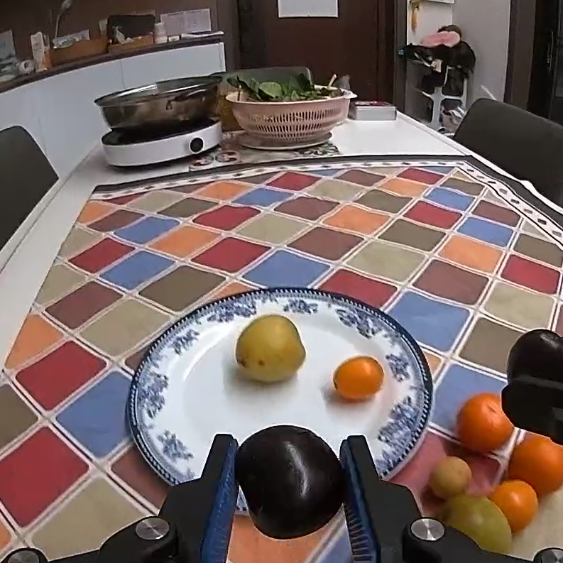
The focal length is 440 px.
Sweeping your eyes across from the left edge, would the blue-and-white plate at pixel (189,395) be seen after or before the midpoint?
A) after B) before
B
If you cut the picture in two and binned the half without the small orange at pixel (540,462), which half, left or right, did you bin?
A) right B) left
B
Reading the photo row by row from the top, which of the yellow-green round fruit at pixel (268,350) or the small orange at pixel (540,462) would you reach first?
A) the yellow-green round fruit B) the small orange
A
Which of the yellow-green round fruit at pixel (268,350) or the small orange at pixel (540,462) would a wiper moving downward from the image's top border reach sooner?
A) the yellow-green round fruit B) the small orange
A
If the small orange at pixel (540,462) and the yellow-green round fruit at pixel (268,350) swapped places, which one would move rightward in the picture, the small orange at pixel (540,462) or the yellow-green round fruit at pixel (268,350)?
A) the yellow-green round fruit B) the small orange
A
